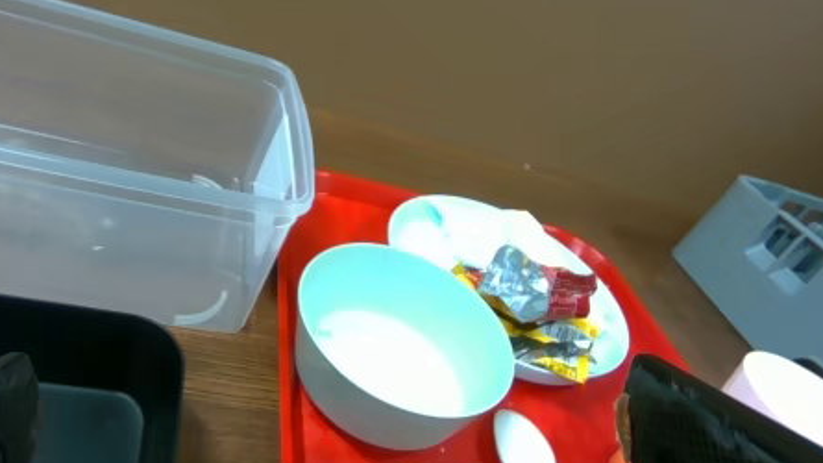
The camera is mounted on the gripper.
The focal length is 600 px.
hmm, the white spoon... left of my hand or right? Right
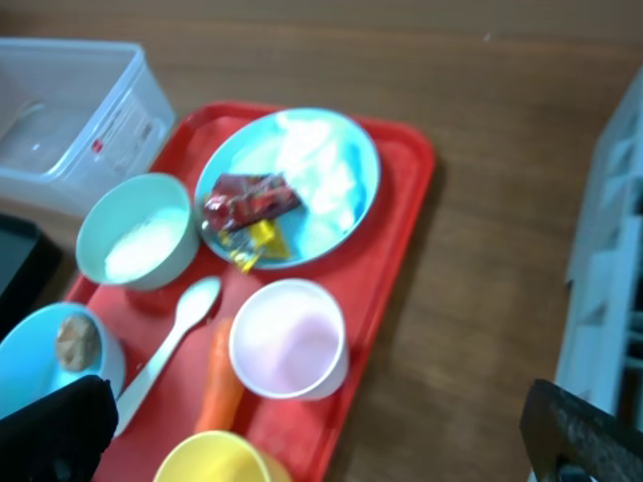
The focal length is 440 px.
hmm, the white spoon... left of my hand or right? Left
